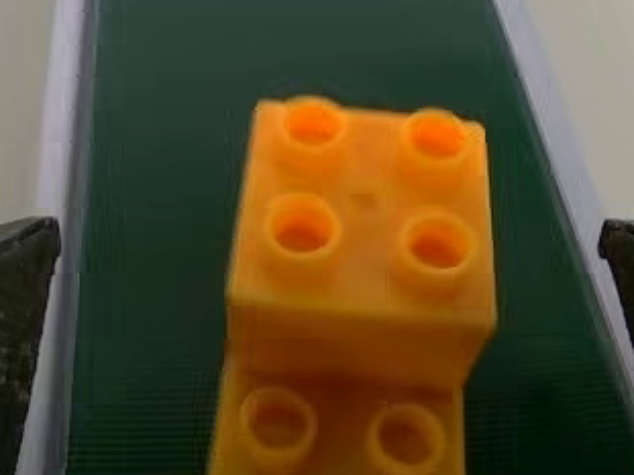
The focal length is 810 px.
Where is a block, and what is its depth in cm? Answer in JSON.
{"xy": [351, 370], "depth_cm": 8.7}
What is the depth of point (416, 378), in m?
0.09
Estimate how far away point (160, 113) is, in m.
0.12
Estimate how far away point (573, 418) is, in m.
0.10
